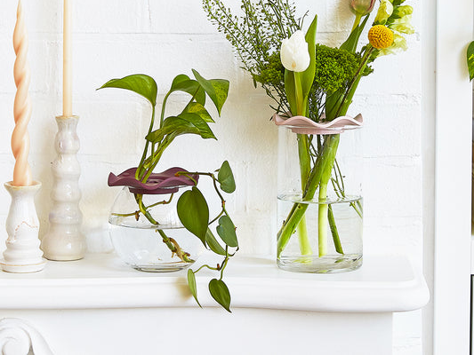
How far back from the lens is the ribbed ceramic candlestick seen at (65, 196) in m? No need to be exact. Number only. 1.5
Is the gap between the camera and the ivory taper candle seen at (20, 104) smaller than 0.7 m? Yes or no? no
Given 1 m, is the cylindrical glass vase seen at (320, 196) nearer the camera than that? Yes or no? no
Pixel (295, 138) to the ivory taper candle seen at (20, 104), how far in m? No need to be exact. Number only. 0.4
